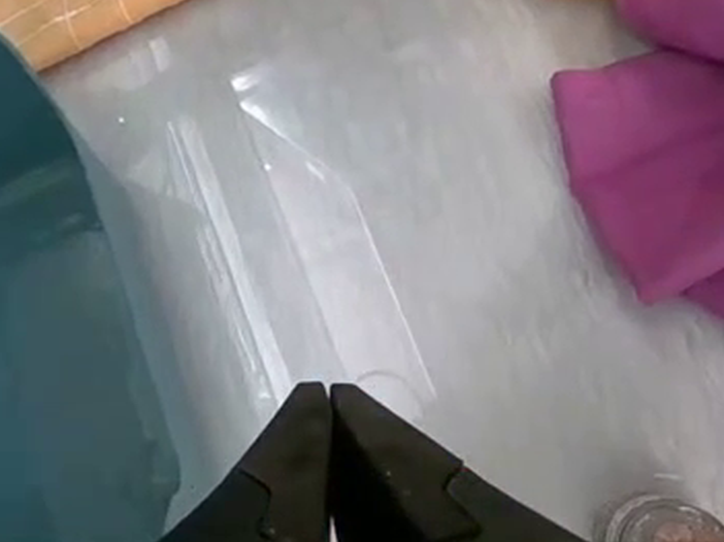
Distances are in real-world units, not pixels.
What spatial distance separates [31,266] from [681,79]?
14.09 inches

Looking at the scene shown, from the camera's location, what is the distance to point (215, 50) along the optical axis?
0.393 meters

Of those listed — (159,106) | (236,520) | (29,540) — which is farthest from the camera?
(159,106)

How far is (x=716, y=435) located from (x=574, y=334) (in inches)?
2.88

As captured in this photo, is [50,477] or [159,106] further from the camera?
[159,106]

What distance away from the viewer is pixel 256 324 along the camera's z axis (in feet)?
1.155

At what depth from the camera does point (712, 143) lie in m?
0.336

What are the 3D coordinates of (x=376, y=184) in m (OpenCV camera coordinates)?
(0.006, -0.046, 0.363)

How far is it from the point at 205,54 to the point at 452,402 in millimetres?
245

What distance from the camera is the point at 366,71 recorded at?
0.378 meters

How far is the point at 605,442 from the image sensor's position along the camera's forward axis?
0.322 meters

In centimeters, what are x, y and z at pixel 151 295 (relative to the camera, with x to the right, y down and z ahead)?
(-11.1, 1.3, 33.9)

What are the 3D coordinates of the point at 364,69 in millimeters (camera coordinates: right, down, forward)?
(0, -112, 378)

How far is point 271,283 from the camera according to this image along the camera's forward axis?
14.03 inches

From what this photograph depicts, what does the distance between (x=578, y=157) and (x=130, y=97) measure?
254 mm

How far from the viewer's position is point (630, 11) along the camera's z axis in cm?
34.9

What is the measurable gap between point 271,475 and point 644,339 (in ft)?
0.969

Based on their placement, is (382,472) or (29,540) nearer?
(382,472)

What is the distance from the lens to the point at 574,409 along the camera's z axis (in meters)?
0.327

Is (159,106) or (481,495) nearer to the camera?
(481,495)

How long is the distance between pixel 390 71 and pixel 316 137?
0.054 metres

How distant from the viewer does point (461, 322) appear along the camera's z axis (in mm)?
341

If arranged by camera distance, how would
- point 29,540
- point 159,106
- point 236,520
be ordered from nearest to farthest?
point 236,520 < point 29,540 < point 159,106
